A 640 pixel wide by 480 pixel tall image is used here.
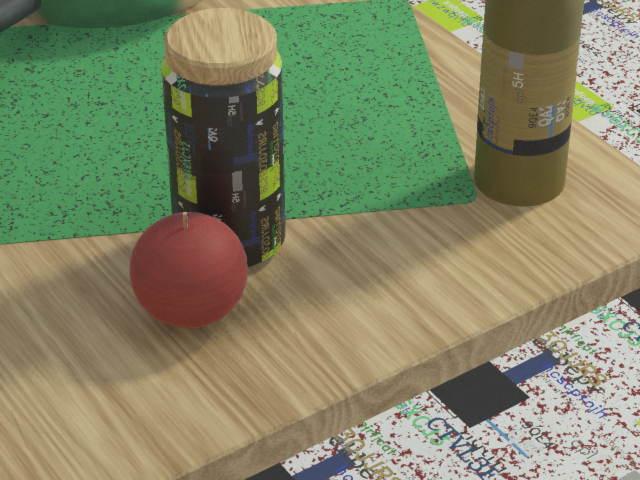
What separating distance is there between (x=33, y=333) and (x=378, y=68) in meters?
0.357

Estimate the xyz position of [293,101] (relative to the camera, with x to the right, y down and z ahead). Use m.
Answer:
(-0.019, -0.097, 1.196)

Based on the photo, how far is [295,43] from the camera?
4.121ft

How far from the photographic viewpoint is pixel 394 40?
1.259 meters

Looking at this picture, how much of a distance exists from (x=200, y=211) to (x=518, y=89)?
21.0cm

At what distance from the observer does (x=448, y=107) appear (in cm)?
119.0

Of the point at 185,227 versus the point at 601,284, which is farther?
the point at 601,284

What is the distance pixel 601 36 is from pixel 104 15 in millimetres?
1670

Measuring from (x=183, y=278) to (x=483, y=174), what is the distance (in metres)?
0.237

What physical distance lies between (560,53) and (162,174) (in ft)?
0.908

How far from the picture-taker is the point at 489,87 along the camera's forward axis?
1.060 meters

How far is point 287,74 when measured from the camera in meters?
1.223

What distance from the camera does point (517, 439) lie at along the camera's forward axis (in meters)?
2.068

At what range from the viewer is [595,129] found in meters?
2.588

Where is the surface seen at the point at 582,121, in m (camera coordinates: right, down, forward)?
(0.402, -0.181, 2.605)

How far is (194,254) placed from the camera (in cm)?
96.8

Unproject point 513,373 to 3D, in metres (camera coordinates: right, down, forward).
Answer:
(0.246, 0.169, 2.160)

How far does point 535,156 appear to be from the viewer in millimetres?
1075

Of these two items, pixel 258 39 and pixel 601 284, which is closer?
pixel 258 39

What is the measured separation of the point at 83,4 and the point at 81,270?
273 millimetres

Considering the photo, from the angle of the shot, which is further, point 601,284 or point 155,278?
point 601,284
